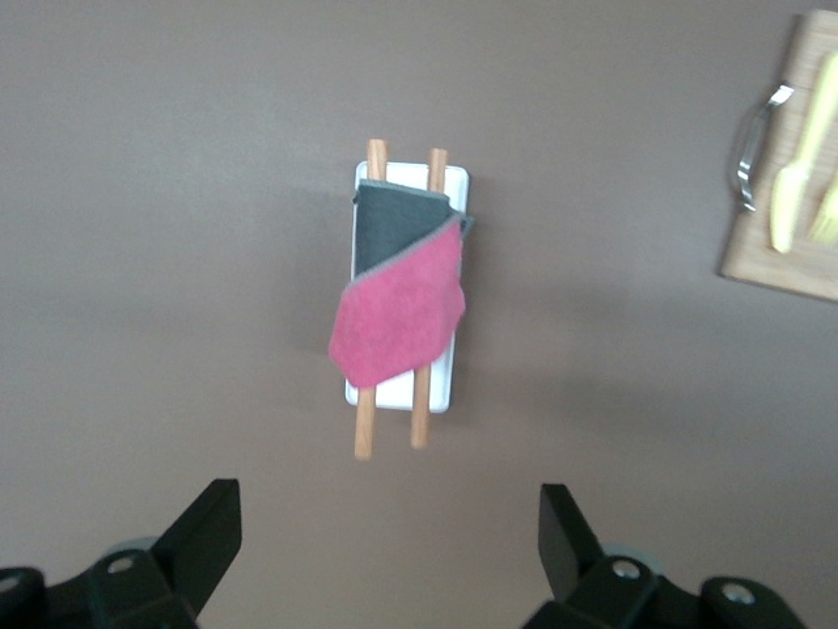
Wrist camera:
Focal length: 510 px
How should the TCP move vertically in its camera image, up or down, to point straight at the cloth at column 402, row 304?
up

how far do the fingers have to go forward to get to the cloth at column 402, row 304
(in mm) A rough figure will do. Leave out the unit.
225

